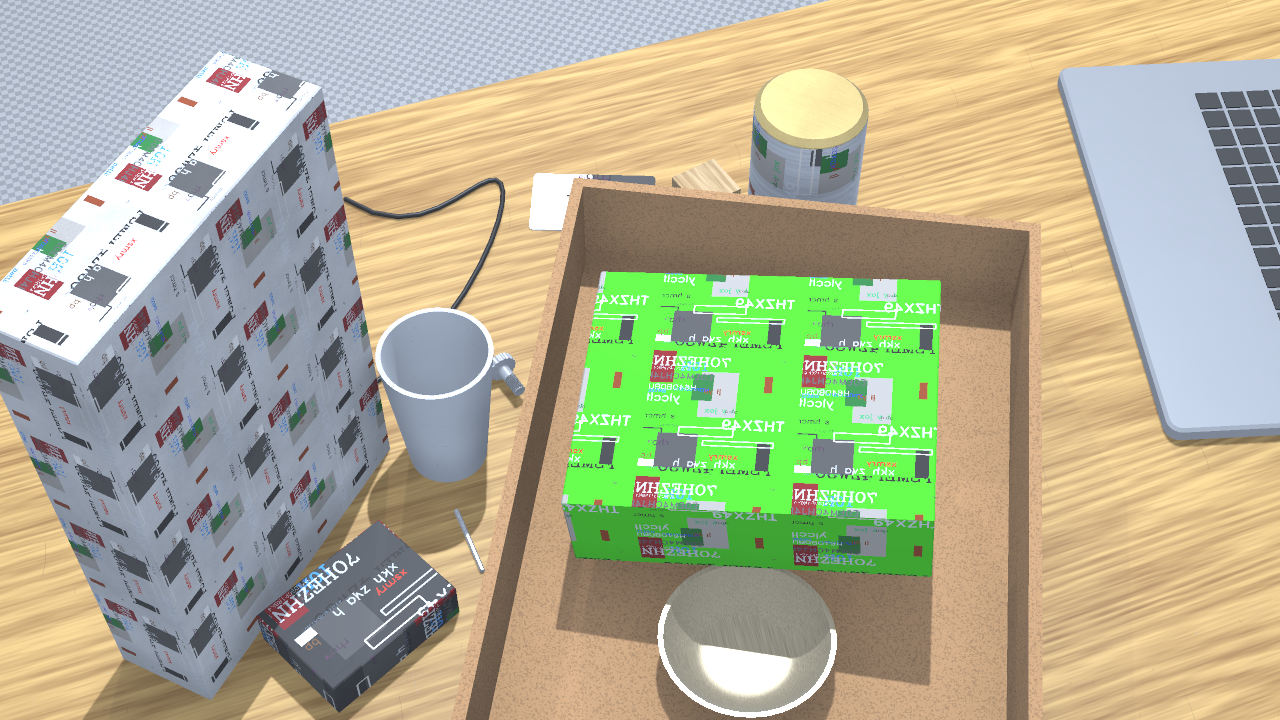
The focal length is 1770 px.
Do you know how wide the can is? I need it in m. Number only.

0.072

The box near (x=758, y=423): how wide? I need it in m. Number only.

0.204

